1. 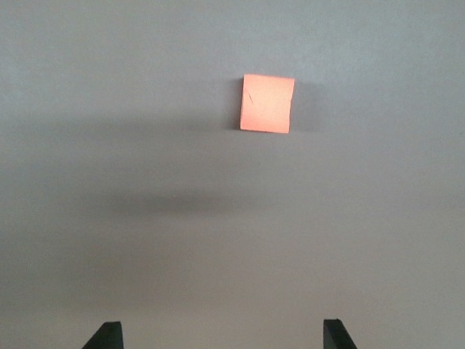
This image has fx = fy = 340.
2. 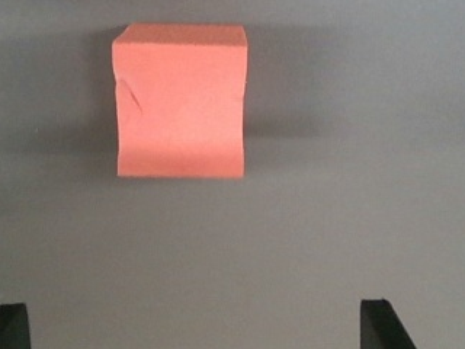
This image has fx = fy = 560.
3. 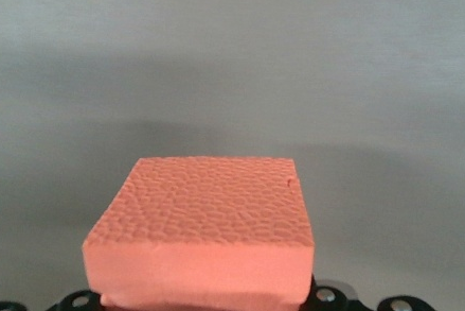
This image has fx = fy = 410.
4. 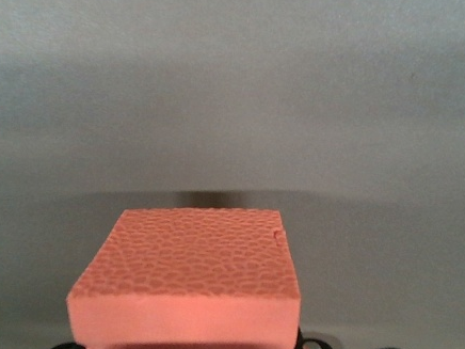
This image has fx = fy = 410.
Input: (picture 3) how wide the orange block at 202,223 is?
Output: About 6.3 cm
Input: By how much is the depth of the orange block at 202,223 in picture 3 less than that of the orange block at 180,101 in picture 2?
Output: 14.7 cm
